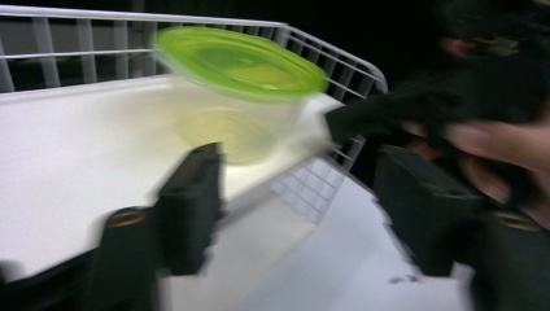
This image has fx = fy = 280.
Estimate depth: the container near (243, 91).
about 15.2 cm
